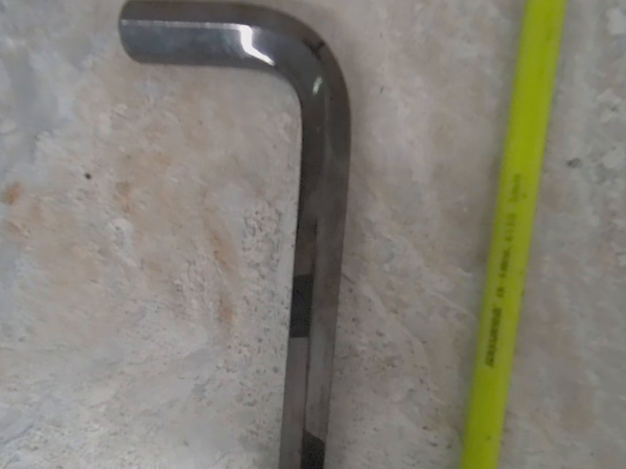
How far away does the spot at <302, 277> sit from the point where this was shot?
I'd estimate 10.5 cm.

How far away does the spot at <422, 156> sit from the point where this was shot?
I'd estimate 10.8 cm.

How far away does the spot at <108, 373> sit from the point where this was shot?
I'd estimate 11.4 cm.

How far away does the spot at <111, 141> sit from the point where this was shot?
I'd estimate 11.3 cm.

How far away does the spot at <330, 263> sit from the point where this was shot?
I'd estimate 10.3 cm.

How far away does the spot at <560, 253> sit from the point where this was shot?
I'd estimate 10.6 cm.

